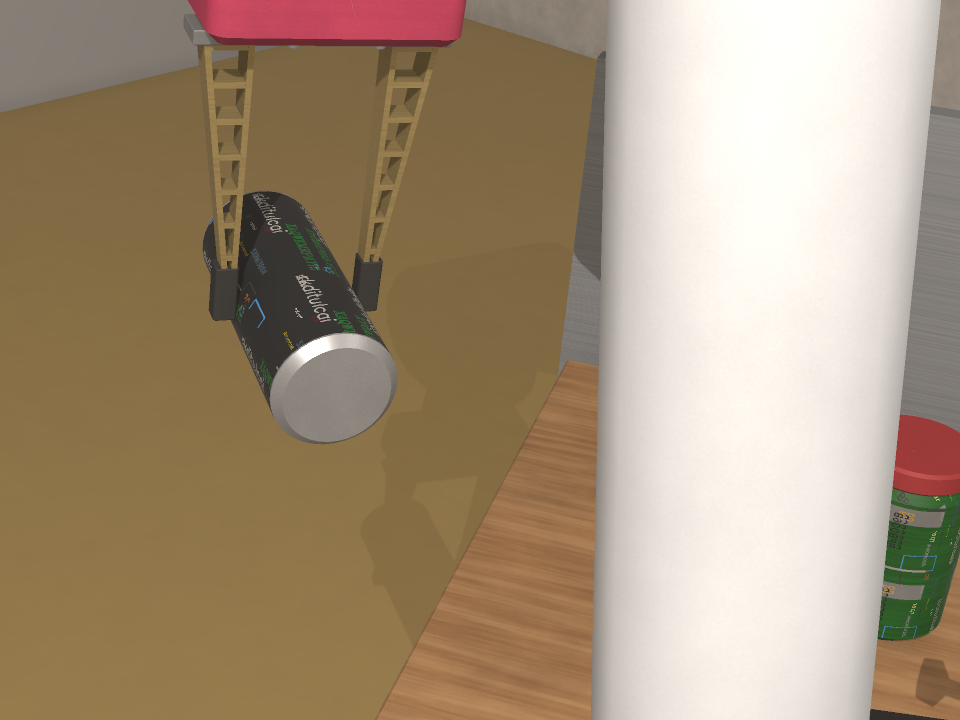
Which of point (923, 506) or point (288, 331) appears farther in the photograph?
point (923, 506)

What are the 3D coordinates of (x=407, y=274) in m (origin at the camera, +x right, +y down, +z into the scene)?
(-0.142, -0.167, 2.919)

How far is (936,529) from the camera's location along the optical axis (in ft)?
2.946

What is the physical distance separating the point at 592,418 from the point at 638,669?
2.461 feet

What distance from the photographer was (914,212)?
371 millimetres

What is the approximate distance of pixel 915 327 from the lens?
45.90 inches

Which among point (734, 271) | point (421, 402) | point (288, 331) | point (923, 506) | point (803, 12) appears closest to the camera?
point (803, 12)

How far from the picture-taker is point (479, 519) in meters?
2.202

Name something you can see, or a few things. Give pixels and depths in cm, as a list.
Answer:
- can [304, 325]: 59.1 cm

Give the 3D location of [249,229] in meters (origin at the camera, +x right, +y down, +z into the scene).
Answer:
(-0.101, -0.057, 0.656)

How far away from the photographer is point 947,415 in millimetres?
1191

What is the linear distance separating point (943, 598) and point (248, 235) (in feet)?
1.728

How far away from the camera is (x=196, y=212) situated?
121.89 inches

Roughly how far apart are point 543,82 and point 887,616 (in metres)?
3.256

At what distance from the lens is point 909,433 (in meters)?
0.926

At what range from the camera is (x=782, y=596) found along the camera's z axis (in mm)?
387

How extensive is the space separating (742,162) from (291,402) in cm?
28.4

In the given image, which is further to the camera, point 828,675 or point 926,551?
point 926,551
